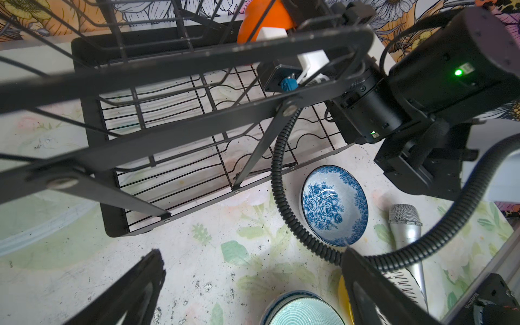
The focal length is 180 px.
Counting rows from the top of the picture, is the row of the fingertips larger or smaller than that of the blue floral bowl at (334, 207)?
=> larger
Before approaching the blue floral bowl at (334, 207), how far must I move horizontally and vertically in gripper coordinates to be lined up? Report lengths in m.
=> right by 0.154 m and down by 0.142 m
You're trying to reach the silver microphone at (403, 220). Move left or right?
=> right
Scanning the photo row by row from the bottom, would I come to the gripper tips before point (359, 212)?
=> yes
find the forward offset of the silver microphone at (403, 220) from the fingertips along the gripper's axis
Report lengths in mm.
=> 182 mm
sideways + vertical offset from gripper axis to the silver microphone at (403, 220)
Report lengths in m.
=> right by 0.275 m and down by 0.158 m
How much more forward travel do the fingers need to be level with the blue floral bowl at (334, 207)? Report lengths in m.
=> 0.200 m
